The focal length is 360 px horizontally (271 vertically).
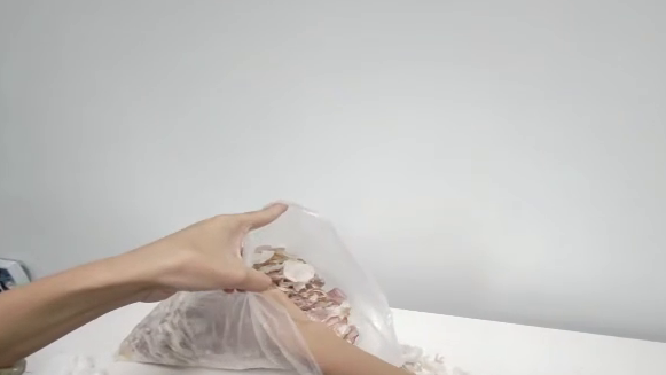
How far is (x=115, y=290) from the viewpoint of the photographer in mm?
198

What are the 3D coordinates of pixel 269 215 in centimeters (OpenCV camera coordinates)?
(-4.9, 3.1, 29.1)

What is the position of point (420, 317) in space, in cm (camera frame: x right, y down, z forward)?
(14.3, 28.2, 53.9)

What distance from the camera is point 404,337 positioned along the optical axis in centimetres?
46.6

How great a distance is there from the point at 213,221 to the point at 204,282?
0.057 meters

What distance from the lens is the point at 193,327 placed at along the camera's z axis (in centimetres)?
34.6

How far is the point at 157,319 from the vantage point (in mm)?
403

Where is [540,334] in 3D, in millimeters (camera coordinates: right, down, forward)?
(318, 296, 476)

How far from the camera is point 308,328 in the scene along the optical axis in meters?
0.302

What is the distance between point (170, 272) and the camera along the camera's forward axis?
20.7 centimetres

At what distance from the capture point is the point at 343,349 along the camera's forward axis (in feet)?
0.881

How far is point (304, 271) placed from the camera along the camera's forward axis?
1.349 ft

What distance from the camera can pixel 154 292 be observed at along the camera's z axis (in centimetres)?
21.5
